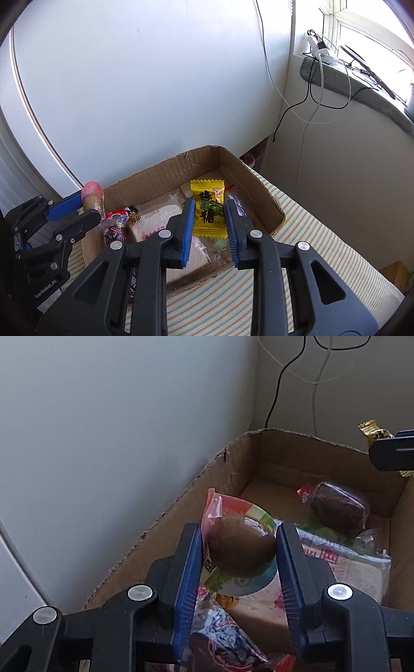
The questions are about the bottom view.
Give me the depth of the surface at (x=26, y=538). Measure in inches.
~5.6 in
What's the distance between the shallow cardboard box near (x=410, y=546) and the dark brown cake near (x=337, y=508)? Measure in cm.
~7.6 cm
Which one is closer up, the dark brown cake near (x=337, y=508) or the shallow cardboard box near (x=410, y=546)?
the shallow cardboard box
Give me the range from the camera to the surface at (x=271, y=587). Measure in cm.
~19.5 cm
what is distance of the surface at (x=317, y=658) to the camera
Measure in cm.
~7.3 cm
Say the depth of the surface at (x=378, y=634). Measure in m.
~0.064 m
